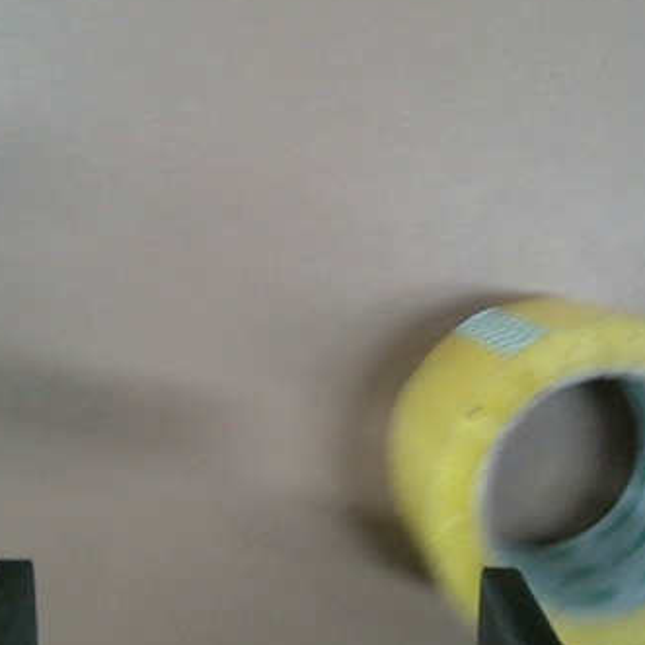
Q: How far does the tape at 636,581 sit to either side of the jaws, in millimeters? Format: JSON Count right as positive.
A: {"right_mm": 112}
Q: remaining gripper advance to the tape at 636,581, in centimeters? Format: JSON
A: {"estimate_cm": 6.5}
